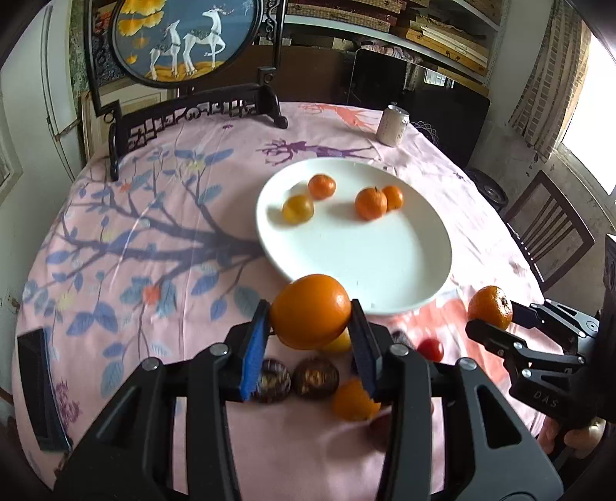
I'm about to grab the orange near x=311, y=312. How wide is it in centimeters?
3.9 centimeters.
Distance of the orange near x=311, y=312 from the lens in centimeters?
10.1 centimeters.
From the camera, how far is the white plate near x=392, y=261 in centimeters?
27.9 centimeters.
